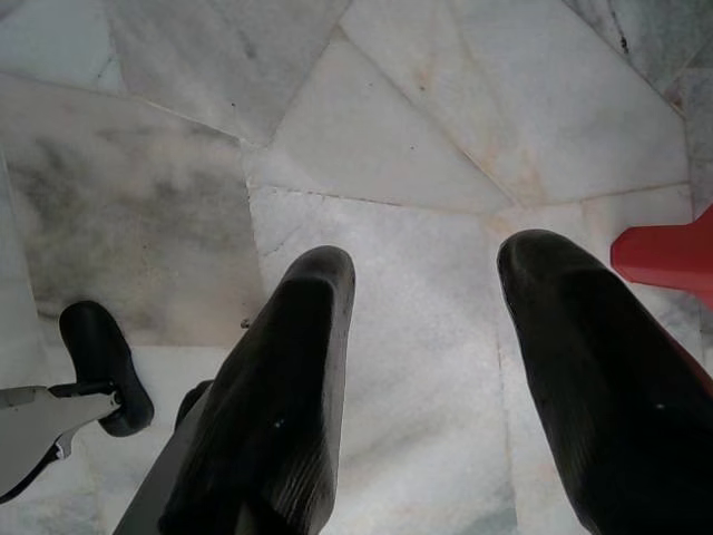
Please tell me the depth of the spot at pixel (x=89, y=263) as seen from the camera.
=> The distance between the lens and the spot at pixel (x=89, y=263) is 0.611 meters.
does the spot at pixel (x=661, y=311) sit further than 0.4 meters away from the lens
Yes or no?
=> Yes.
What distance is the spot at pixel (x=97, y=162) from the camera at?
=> The spot at pixel (x=97, y=162) sits 0.593 meters from the camera.
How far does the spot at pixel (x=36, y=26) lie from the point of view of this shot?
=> Along the camera's viewing axis, the spot at pixel (x=36, y=26) is 0.565 meters out.
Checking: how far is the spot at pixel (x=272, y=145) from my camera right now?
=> Along the camera's viewing axis, the spot at pixel (x=272, y=145) is 0.608 meters out.
